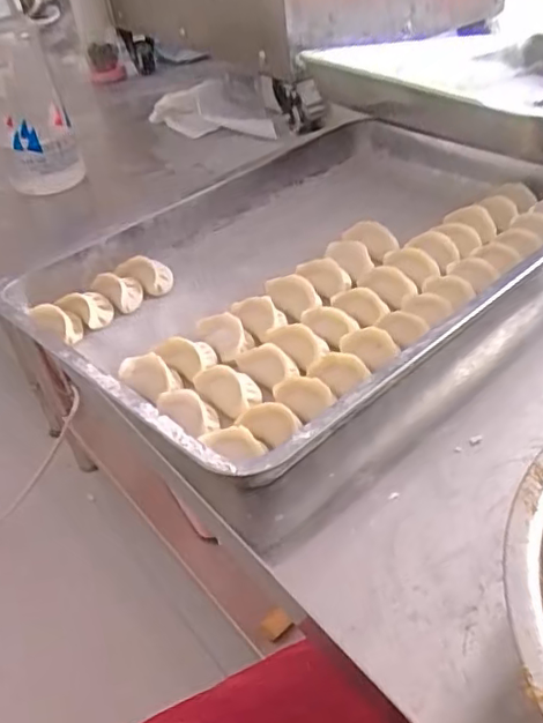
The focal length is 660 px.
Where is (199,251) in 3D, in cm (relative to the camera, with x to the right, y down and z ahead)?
(-7.2, -10.8, 69.7)

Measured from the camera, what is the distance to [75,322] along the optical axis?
1.932ft

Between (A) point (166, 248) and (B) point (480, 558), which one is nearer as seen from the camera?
(B) point (480, 558)

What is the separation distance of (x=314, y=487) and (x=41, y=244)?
1.542 feet

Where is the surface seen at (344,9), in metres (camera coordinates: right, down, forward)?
(0.091, -0.414, 0.844)

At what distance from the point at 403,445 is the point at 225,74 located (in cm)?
77.3

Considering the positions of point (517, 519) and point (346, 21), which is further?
point (346, 21)

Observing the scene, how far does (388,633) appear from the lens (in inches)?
13.04

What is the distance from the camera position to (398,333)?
527mm

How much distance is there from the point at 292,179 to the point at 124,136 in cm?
36.9

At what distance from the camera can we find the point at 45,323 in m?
0.580

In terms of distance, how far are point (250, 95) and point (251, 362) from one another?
0.643 meters

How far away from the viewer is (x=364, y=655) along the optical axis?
32.5 cm

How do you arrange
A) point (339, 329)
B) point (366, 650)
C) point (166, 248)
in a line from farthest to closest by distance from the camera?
1. point (166, 248)
2. point (339, 329)
3. point (366, 650)

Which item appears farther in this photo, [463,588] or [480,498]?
[480,498]

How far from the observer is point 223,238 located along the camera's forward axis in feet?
2.317

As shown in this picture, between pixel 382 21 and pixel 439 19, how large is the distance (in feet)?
0.306

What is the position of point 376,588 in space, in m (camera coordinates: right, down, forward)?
(0.059, 0.128, 0.353)

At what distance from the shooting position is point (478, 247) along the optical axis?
57.9 centimetres

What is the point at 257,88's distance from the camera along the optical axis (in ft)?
3.305

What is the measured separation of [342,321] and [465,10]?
2.042 feet

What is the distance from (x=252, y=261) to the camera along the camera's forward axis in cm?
68.3

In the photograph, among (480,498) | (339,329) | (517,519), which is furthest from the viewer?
(339,329)
